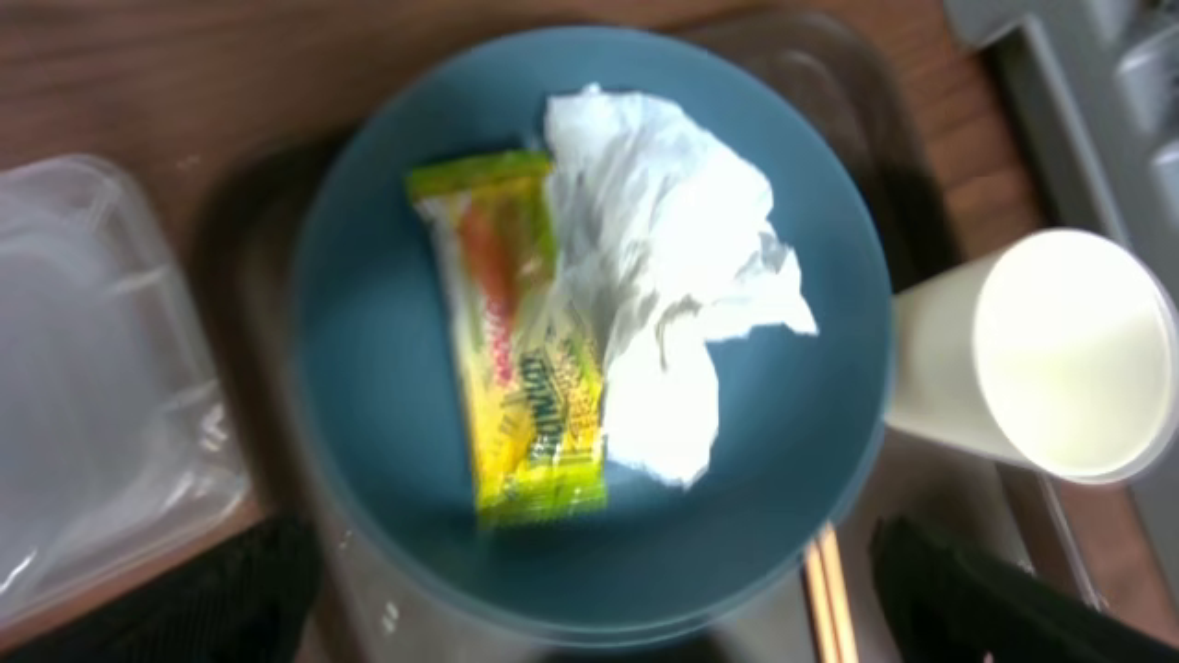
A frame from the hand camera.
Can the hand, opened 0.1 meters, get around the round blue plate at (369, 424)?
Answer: no
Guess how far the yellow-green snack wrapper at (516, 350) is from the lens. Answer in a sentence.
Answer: The yellow-green snack wrapper at (516, 350) is at a depth of 0.215 meters.
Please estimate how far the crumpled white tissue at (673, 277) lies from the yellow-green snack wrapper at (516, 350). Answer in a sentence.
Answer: A straight line from the crumpled white tissue at (673, 277) to the yellow-green snack wrapper at (516, 350) would be 0.062 meters long.
